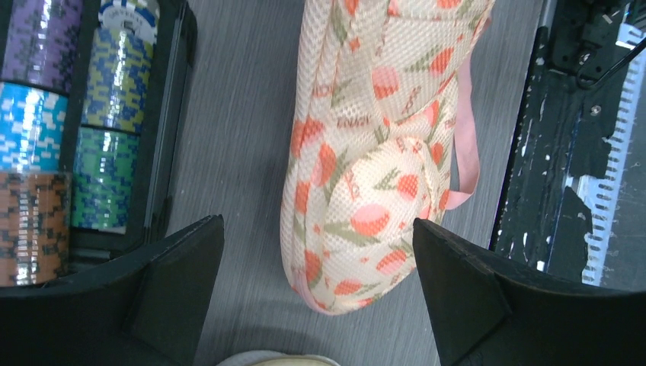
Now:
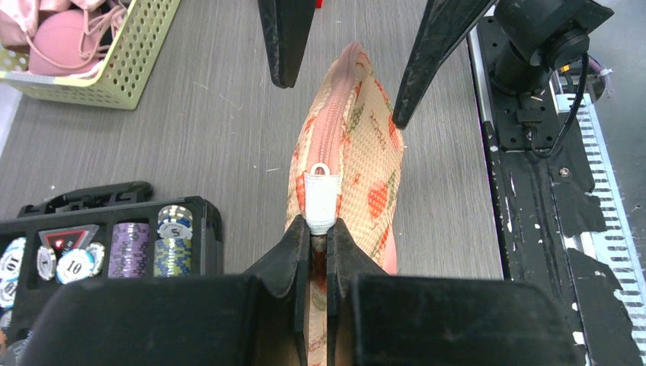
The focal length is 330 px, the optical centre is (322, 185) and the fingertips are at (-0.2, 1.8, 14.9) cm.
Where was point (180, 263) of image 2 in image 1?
[135, 75]
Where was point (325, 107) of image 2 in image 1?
out of view
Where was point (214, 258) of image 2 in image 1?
[181, 85]
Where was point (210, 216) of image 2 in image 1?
[186, 23]
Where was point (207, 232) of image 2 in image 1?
[180, 44]
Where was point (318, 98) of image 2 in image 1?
out of view
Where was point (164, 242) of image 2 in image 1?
[113, 34]
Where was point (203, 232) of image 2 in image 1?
[176, 40]
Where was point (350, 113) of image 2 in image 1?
out of view
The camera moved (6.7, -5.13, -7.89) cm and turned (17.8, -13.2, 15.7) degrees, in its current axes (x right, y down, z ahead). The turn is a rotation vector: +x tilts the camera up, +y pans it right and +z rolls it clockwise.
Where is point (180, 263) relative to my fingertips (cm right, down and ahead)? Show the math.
Match in image 1: (135, 75)
Lens distortion: small
With the camera's turn undone = (135, 75) rotated by (-17.8, 13.2, -15.7) degrees = (222, 223)
Shift in x = 222 - 180 = 42 px
Pixels from centre = 222 - 322 = -100 px
Depth = (focal length · move right - pixels from centre · move ahead) / shift = (330 · 6.7 - (-100) · (-7.89)) / 42 = (2211 - 789) / 42 = 1422 / 42 = 33.9 cm
Right of the camera = (x - centre x) · depth / focal length = (180 - 322) · 33.9 / 330 = -14.6 cm
Down from the camera = (y - centre y) · depth / focal length = (263 - 185) · 33.9 / 330 = 8.0 cm
Offset = (right, down, depth) - fingertips = (-14.6, 8.0, 33.9) - (-0.2, 1.8, 14.9) = (-14.4, 6.2, 19.0) cm
Between the fingers? no
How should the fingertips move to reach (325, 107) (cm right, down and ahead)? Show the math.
Match in image 1: out of view, so can't triangulate
Depth by eye ≈ 13.1 cm
Right of the camera = (x - centre x) · depth / focal length = (325 - 322) · 13.1 / 330 = 0.1 cm
Down from the camera = (y - centre y) · depth / focal length = (107 - 185) · 13.1 / 330 = -3.1 cm
Offset = (right, down, depth) - fingertips = (0.1, -3.1, 13.1) - (-0.2, 1.8, 14.9) = (0.3, -4.9, -1.8) cm
Between the fingers? no
